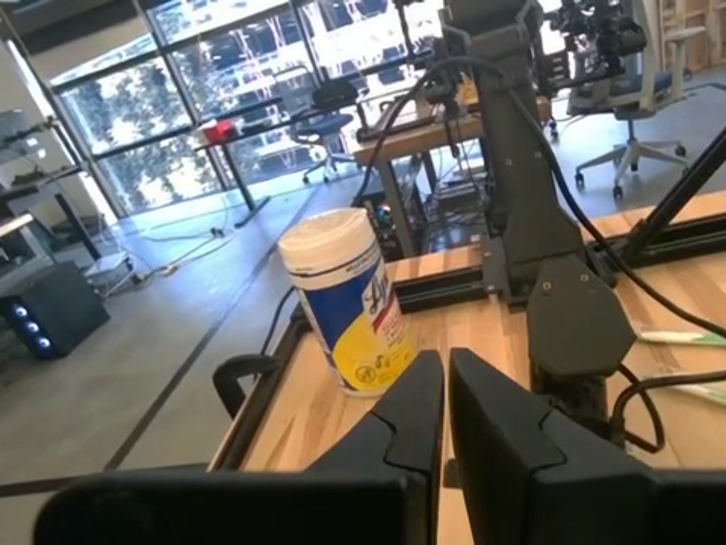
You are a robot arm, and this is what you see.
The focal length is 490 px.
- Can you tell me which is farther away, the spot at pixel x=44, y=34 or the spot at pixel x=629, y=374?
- the spot at pixel x=44, y=34
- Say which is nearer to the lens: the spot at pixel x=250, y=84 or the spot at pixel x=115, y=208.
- the spot at pixel x=250, y=84
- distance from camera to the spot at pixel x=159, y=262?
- 14.7 ft
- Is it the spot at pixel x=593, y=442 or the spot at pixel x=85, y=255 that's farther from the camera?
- the spot at pixel x=85, y=255
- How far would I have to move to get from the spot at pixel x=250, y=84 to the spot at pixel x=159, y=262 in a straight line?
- 6.2 ft
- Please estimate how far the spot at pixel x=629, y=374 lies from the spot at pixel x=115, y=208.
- 19.9 ft
